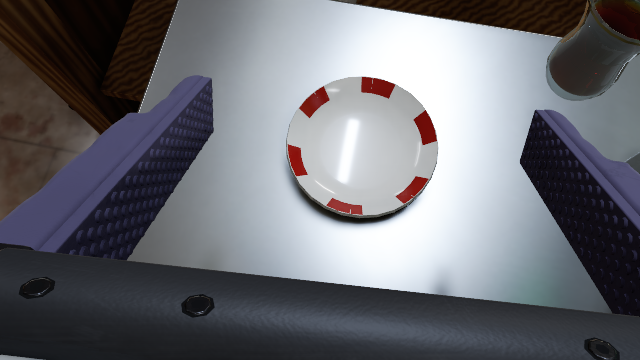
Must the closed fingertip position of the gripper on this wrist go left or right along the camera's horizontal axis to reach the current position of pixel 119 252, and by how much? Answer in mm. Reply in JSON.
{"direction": "left", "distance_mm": 72}

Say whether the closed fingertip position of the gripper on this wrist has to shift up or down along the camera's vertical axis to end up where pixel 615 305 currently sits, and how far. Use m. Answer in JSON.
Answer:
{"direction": "down", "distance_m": 0.057}

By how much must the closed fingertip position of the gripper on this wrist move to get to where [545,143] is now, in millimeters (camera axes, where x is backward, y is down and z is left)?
(23, 11, -63)

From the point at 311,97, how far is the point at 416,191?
98mm

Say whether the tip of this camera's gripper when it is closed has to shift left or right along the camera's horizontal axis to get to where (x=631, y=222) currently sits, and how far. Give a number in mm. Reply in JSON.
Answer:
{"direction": "right", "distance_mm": 59}

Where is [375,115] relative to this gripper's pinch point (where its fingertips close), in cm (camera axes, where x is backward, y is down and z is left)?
(-15.2, -2.2, -2.0)

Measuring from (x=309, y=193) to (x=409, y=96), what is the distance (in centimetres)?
9.9

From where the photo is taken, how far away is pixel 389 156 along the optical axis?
348 millimetres

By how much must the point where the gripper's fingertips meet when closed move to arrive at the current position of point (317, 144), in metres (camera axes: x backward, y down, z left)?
(-0.145, 0.000, 0.022)

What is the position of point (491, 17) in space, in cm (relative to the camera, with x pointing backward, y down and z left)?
(-106.5, -34.6, -36.5)

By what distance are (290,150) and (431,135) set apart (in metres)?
0.097

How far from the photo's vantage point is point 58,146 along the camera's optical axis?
1253 millimetres

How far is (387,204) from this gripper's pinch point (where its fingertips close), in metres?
0.132

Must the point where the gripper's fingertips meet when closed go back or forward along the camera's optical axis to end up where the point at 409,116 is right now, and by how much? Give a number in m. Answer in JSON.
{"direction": "forward", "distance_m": 0.147}

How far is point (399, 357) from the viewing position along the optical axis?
0.068 meters

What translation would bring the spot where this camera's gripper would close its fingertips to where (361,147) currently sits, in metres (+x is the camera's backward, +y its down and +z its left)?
(-0.145, 0.002, -0.009)

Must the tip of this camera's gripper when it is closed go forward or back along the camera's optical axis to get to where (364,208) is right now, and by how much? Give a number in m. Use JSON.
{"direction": "forward", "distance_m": 0.123}

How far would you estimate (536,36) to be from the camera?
0.381 m

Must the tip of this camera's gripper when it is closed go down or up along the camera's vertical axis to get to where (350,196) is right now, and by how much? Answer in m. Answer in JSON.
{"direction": "down", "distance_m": 0.036}

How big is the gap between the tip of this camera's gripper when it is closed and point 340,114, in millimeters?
154
